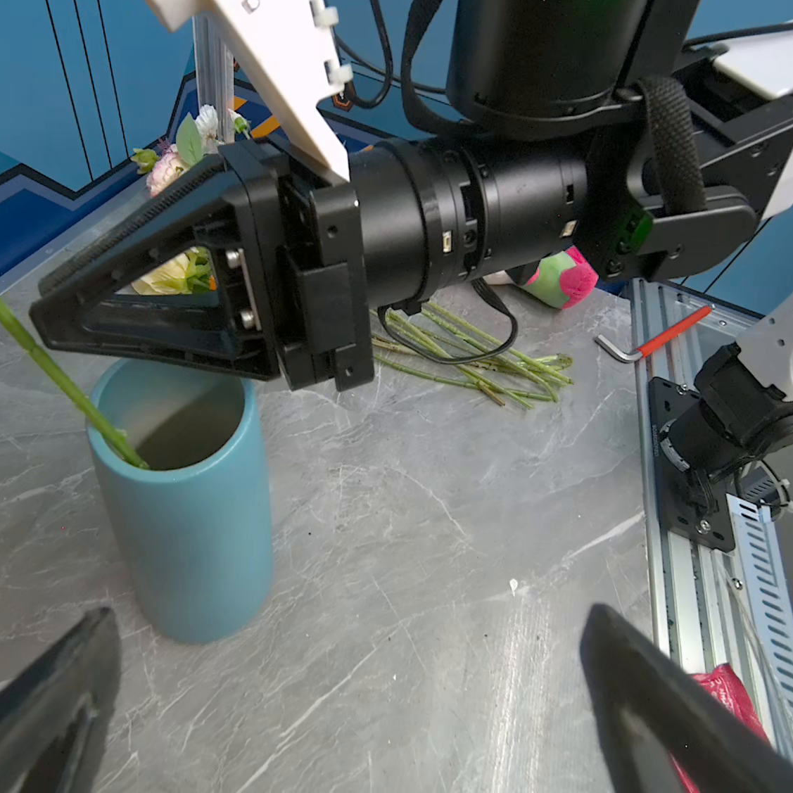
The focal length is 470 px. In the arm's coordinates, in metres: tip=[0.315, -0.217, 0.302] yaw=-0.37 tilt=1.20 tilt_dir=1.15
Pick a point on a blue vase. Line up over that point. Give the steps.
Blue vase: at (189, 516)
Where the gripper would land: (284, 763)
Error right in the image ≈ -0.056 m
Error up in the image ≈ 0.069 m
Image right, in the arm's axes = (cos(yaw), sin(yaw)) = (cos(-0.37), sin(-0.37)) = (0.932, -0.362)
Image up, in the arm's axes = (-sin(yaw), cos(yaw)) = (0.362, 0.932)
Move = error right * image right + error up * image up = -0.056 * (0.932, -0.362) + 0.069 * (0.362, 0.932) = (-0.027, 0.085) m
Target = tip + move = (0.315, -0.217) + (-0.027, 0.085) = (0.288, -0.132) m
Length of the move = sqrt((-0.027)^2 + 0.085^2) = 0.089 m
Already lined up (within 0.02 m)? 0.089 >= 0.02, so no
